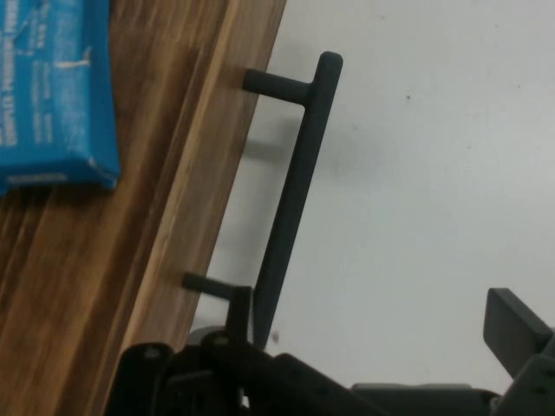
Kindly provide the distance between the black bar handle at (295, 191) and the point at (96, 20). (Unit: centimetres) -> 13.0cm
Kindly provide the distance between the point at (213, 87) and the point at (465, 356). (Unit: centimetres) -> 23.7cm
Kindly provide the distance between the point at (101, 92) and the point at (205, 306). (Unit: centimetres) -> 18.6cm
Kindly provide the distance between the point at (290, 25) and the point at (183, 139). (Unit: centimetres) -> 19.0cm
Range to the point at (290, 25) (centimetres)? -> 40.1cm
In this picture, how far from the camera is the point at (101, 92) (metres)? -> 0.228m
